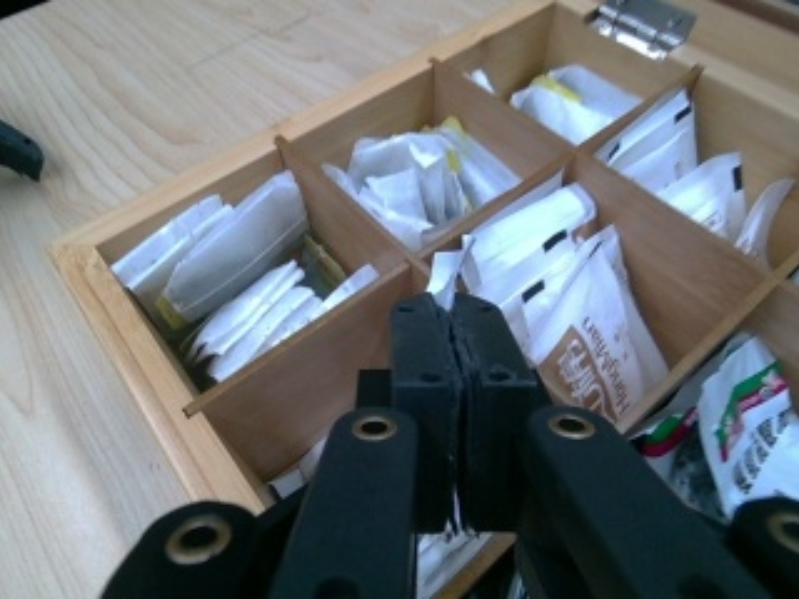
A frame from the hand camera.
Query: Length of the tea bag packet seen at (255, 238)?
Result: 2 in
